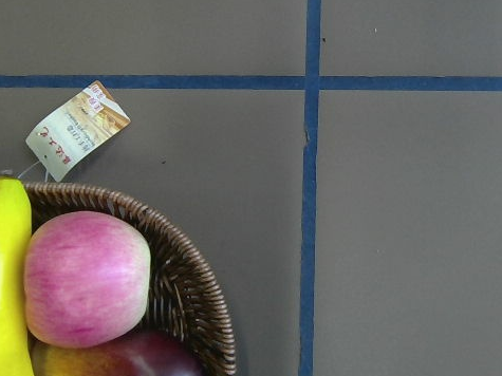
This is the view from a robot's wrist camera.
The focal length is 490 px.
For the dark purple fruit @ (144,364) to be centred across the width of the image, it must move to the right.
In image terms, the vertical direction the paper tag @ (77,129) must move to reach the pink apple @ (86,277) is down.
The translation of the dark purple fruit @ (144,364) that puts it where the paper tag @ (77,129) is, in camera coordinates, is 2.7 inches left, 5.9 inches up and 2.3 inches forward.
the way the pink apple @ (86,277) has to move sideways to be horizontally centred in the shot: right.
